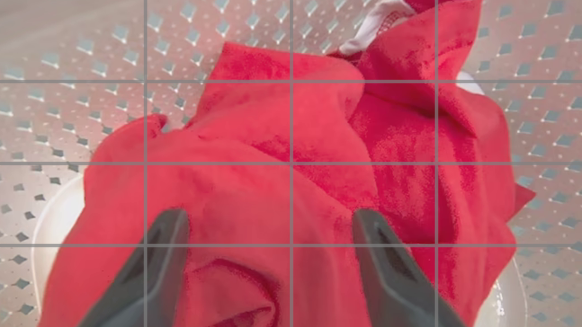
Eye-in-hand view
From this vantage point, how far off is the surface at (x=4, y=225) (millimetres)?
182 millimetres
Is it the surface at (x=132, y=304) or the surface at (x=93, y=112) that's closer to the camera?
The surface at (x=132, y=304)
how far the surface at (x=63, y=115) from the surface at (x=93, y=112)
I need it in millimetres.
11 millimetres
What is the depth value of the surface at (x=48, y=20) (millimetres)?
131 millimetres
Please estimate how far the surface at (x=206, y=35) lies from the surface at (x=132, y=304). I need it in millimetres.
119 millimetres
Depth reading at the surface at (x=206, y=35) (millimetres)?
170 millimetres
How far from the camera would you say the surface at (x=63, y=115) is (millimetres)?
172 millimetres
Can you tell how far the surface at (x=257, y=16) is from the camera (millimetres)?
173 millimetres
